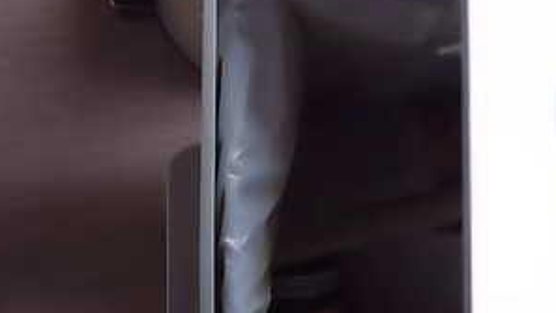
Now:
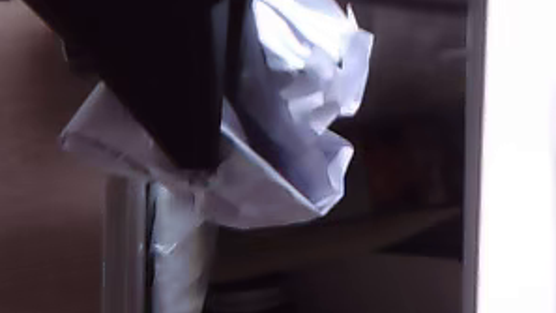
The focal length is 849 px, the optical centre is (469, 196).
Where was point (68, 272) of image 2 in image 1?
[104, 222]
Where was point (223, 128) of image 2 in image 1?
moved
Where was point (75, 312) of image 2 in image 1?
[110, 263]
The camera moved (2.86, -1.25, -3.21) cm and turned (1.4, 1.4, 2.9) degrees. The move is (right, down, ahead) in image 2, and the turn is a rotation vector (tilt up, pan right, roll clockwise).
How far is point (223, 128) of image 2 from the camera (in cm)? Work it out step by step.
In image 1: it moved, so can't triangulate
Depth by eye ≈ 23.2 cm
